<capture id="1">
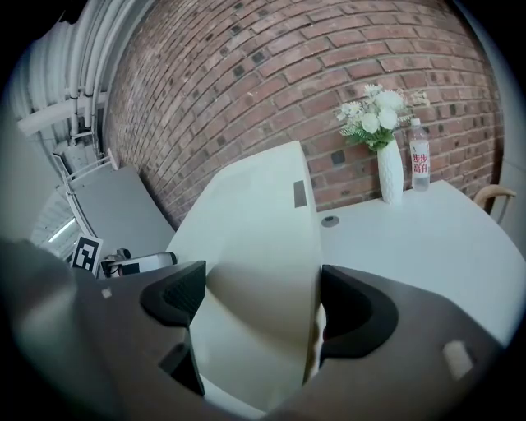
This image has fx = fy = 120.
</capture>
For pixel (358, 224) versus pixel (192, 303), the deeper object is pixel (358, 224).
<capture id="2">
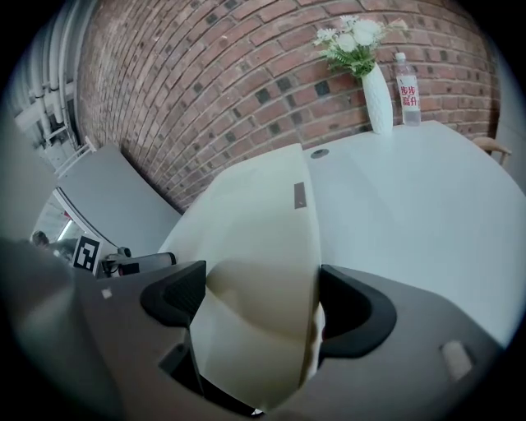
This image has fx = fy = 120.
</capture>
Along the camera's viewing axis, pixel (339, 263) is 157 millimetres out.
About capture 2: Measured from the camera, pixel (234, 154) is 518 millimetres away.
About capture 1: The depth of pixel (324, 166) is 375 millimetres.
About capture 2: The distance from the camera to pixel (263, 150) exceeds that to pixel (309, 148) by 68 millimetres.
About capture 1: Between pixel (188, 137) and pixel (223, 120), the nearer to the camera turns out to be pixel (223, 120).
